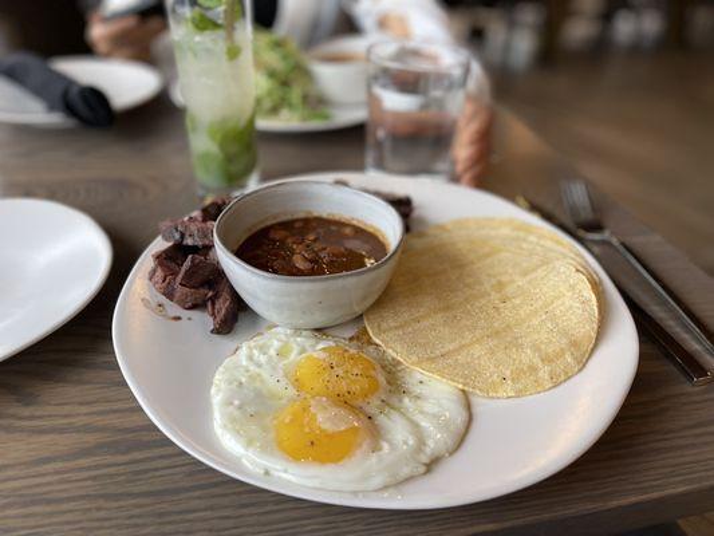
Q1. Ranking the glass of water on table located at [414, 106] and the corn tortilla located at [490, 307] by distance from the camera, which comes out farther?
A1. The glass of water on table.

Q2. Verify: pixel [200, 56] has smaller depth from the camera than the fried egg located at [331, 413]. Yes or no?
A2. No.

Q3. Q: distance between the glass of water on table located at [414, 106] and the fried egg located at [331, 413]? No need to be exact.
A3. Approx. 36 cm.

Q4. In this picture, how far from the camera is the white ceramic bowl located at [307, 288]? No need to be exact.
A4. Approx. 51 cm.

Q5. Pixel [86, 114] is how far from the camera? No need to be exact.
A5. Approx. 78 cm.

